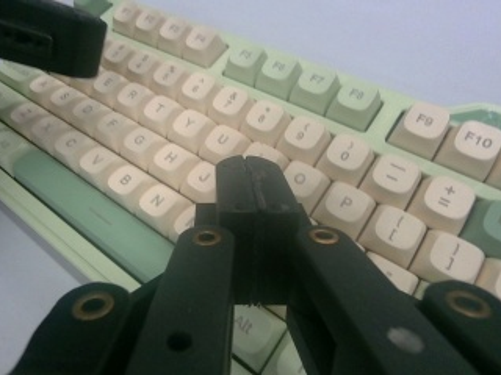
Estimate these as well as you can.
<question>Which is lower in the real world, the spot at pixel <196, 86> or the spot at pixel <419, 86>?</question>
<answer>the spot at pixel <419, 86></answer>
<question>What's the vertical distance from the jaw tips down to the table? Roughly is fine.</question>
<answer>roughly 5 centimetres</answer>
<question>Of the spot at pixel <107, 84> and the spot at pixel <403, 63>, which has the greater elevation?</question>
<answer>the spot at pixel <107, 84></answer>
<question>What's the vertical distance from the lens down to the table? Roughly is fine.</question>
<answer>roughly 15 centimetres</answer>
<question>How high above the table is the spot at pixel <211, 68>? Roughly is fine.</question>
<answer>roughly 3 centimetres</answer>
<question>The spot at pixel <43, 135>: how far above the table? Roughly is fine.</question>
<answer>roughly 3 centimetres</answer>
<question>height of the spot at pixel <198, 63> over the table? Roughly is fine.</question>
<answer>roughly 3 centimetres</answer>
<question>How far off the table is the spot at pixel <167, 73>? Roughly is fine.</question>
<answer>roughly 3 centimetres</answer>
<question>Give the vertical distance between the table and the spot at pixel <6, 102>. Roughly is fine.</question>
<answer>roughly 3 centimetres</answer>
